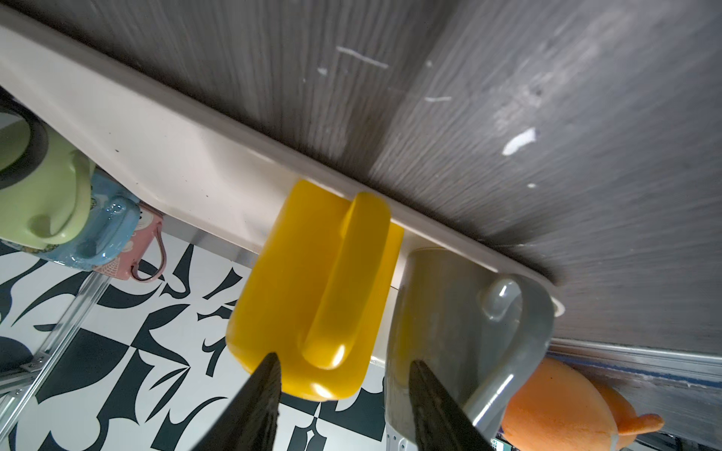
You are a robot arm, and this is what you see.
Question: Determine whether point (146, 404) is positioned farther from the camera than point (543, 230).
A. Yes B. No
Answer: A

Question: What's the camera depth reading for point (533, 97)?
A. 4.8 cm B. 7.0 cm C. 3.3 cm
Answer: B

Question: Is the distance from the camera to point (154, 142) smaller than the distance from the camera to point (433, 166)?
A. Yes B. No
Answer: B

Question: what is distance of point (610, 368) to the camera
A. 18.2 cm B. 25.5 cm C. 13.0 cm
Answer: B

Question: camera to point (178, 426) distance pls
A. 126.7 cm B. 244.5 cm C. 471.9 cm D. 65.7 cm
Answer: D

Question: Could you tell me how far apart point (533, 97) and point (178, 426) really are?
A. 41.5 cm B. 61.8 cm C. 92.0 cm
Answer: C

